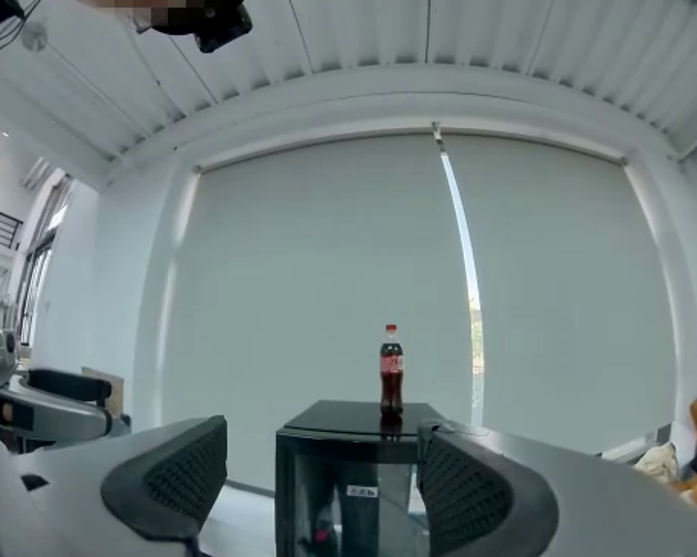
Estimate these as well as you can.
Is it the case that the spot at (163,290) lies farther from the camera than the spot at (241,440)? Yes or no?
yes
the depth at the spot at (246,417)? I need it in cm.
approx. 95.8 centimeters
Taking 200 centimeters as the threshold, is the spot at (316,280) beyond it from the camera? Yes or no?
no
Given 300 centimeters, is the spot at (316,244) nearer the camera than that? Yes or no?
yes
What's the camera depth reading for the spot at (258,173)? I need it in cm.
approx. 139.8 centimeters
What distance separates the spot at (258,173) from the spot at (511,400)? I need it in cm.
approx. 186.7 centimeters
